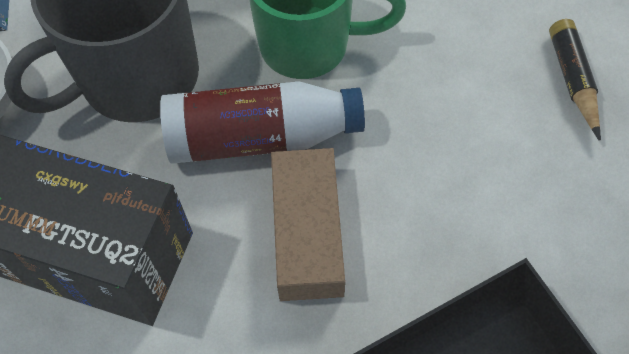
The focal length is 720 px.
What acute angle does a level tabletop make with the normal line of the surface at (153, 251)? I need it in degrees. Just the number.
0
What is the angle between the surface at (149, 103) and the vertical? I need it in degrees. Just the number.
3
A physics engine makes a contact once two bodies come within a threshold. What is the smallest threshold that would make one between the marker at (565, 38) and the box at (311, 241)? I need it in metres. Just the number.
0.175
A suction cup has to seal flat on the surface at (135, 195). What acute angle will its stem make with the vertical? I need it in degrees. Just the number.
0
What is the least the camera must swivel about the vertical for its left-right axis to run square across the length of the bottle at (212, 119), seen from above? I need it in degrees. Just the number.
85
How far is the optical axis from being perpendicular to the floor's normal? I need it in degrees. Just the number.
62
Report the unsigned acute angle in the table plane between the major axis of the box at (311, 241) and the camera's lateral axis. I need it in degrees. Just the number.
86
